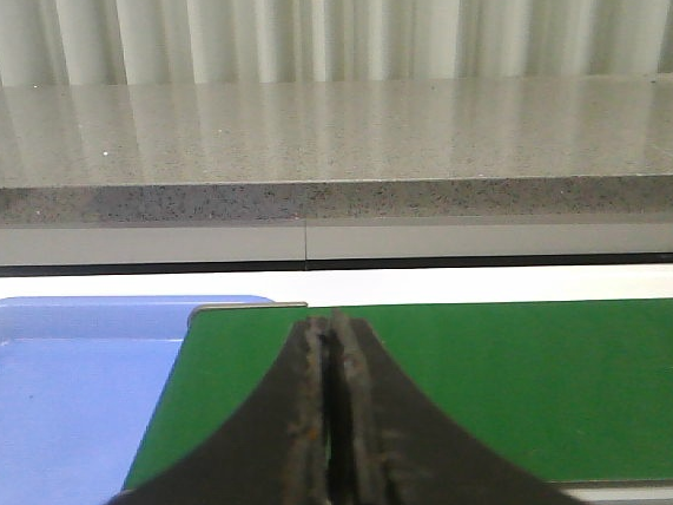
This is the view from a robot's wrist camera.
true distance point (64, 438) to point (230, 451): 36.1 centimeters
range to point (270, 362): 33.2 centimeters
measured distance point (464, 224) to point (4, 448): 41.4 centimeters
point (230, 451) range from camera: 6.8 centimeters
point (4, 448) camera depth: 36.8 centimeters
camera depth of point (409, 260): 58.6 centimeters
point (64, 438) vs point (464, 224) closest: point (64, 438)
